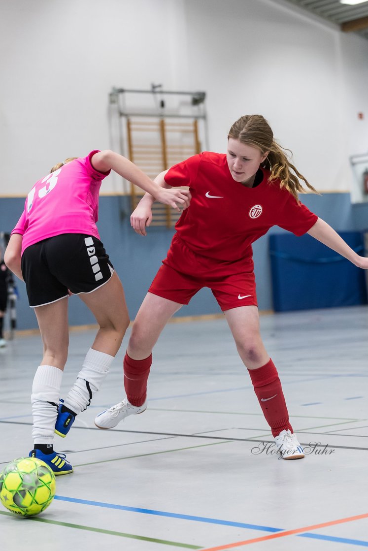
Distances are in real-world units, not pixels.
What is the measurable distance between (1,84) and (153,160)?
12.1 feet

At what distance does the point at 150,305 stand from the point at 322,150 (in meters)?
18.8

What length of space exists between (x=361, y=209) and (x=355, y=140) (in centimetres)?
190

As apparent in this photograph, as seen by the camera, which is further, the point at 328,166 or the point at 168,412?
the point at 328,166

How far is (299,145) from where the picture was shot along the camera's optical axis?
21.3 m

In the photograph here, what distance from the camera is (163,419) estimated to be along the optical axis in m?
4.61

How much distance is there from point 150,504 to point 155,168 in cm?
1618

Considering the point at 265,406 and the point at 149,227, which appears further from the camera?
the point at 149,227

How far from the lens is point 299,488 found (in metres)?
2.76

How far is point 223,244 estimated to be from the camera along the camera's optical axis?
3.67 metres

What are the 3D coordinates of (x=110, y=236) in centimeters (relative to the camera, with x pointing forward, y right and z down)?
(1823, -163, -87)

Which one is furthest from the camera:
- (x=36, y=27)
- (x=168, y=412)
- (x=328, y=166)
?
(x=328, y=166)

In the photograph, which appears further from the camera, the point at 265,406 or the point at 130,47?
the point at 130,47

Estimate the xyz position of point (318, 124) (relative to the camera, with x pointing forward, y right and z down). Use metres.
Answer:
(21.77, 3.53, -3.97)

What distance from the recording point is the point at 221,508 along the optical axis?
8.41 feet

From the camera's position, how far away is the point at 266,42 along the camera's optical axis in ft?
68.2

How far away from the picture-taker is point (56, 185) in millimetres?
3404

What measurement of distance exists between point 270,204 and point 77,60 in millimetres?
14981

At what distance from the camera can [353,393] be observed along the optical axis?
517cm

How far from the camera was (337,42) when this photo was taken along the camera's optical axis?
22293 mm

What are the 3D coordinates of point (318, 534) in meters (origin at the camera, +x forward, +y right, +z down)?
(2.19, 0.36, 0.69)

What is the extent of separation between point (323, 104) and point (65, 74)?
7613mm

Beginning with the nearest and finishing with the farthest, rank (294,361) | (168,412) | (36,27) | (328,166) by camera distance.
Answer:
1. (168,412)
2. (294,361)
3. (36,27)
4. (328,166)
